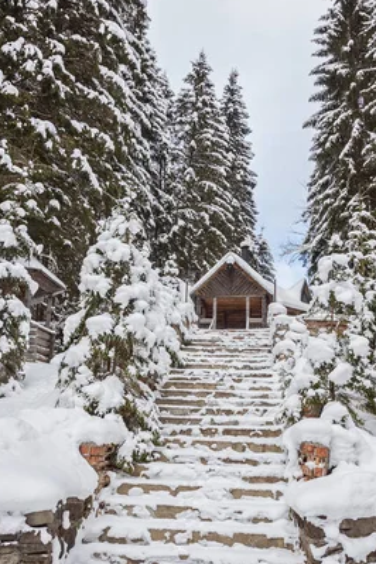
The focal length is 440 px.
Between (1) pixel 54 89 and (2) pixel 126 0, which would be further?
(2) pixel 126 0

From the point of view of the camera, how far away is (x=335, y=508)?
299 centimetres

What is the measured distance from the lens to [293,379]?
4.31 m

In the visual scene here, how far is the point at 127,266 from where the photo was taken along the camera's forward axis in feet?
17.6

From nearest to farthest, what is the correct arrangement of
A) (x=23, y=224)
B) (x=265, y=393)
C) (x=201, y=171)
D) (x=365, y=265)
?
1. (x=365, y=265)
2. (x=265, y=393)
3. (x=23, y=224)
4. (x=201, y=171)

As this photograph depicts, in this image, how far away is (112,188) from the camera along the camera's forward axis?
1208 cm

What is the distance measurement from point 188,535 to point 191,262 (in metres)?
18.9

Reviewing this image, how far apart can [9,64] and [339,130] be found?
10726 mm

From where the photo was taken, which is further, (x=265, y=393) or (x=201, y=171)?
(x=201, y=171)

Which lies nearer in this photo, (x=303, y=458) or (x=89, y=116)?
(x=303, y=458)

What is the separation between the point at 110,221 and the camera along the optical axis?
5.80 metres

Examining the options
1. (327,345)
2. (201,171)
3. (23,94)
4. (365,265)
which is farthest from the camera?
(201,171)

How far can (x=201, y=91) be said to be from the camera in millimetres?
25680

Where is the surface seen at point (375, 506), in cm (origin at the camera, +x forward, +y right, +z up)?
(300, 134, -161)

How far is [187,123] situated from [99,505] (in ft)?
79.0

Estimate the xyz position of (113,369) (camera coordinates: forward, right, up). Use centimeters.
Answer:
(494, -83, -99)

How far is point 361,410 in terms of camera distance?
461cm

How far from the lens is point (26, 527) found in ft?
8.89

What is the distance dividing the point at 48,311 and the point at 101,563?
1137cm

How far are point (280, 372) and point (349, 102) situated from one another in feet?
41.7

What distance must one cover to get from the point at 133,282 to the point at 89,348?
0.97m

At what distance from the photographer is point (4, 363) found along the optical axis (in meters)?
6.39

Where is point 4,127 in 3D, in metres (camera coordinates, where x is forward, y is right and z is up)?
(9.43, -3.66, 3.06)
